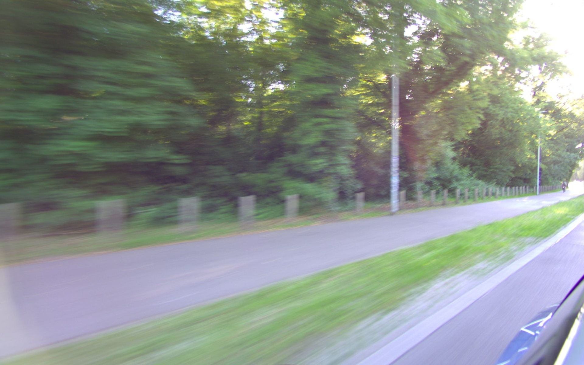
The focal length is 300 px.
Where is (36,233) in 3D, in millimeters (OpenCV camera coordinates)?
(-5070, 1055, 6086)

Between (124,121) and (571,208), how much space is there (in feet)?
67.4

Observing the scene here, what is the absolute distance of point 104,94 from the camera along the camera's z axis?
23.5 feet

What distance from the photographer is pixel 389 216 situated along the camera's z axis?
11468mm

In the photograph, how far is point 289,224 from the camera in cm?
893

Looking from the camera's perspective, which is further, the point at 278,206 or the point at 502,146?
the point at 502,146

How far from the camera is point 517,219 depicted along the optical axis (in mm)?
10932

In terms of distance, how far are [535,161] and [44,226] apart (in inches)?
1652

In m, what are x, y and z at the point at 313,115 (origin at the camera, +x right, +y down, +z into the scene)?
(0.85, -2.05, 10.15)

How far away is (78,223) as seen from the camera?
22.2 feet

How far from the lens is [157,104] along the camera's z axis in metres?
7.41

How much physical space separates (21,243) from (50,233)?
2.52 feet

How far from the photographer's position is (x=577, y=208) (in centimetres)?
1580

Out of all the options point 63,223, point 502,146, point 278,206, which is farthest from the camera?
point 502,146

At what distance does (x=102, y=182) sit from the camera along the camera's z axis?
7.97m

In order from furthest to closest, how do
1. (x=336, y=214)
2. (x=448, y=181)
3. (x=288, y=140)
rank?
(x=448, y=181)
(x=288, y=140)
(x=336, y=214)

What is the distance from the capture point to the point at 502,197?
75.3 feet

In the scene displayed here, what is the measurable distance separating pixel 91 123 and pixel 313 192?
632cm

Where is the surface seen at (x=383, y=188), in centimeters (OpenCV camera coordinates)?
(539, 52, 1714)

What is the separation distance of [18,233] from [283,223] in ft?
20.0

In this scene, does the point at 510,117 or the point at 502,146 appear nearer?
the point at 510,117

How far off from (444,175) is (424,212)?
1137 cm

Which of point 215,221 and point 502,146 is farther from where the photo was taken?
point 502,146
